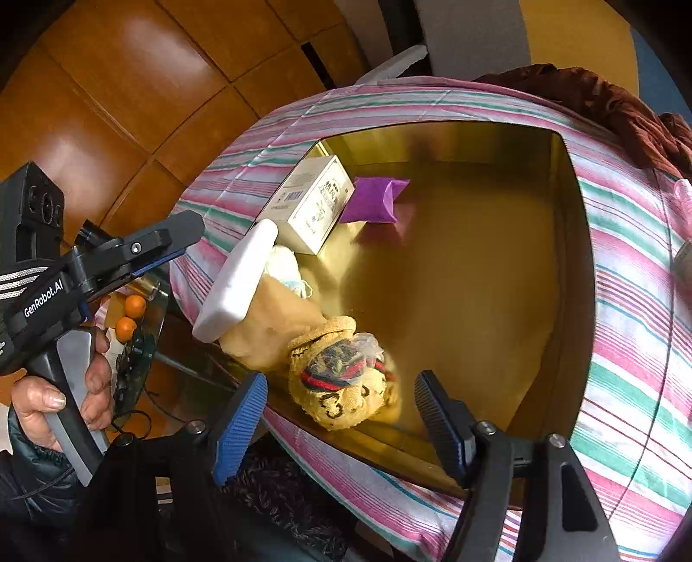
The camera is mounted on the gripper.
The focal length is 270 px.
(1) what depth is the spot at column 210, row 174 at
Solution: 60.6 centimeters
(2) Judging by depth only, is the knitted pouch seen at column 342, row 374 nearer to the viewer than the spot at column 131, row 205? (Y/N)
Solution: Y
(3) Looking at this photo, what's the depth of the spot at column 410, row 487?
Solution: 13.6 centimeters
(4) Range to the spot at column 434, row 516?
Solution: 12.1 centimeters
